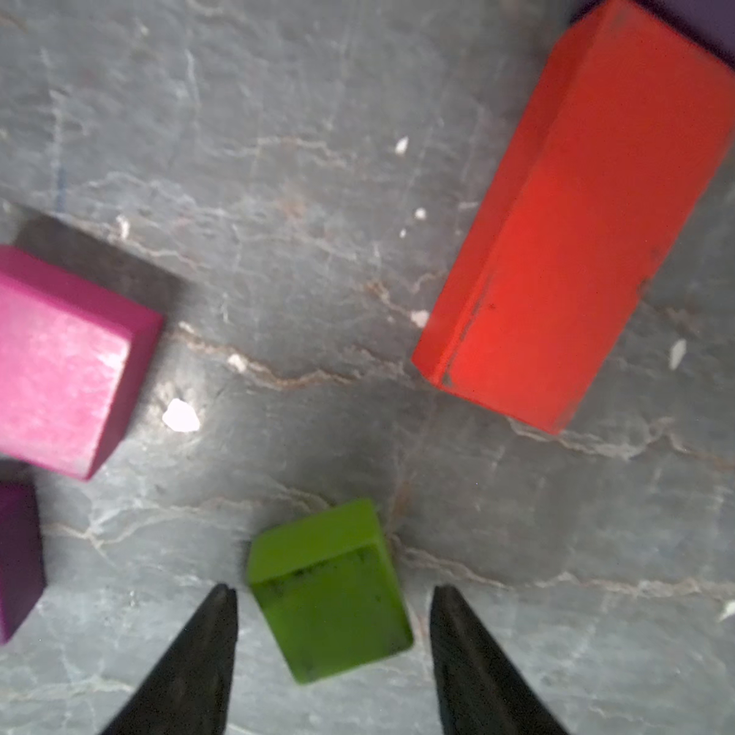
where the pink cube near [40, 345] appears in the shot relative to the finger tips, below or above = above
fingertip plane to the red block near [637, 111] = 1 centimeter
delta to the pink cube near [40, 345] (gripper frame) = 5 centimeters left / 6 centimeters up / 0 centimeters back
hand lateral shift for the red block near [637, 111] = 5 centimeters right
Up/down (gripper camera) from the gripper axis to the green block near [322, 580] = up
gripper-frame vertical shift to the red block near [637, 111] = 9 centimeters up
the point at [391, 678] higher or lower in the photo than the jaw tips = lower
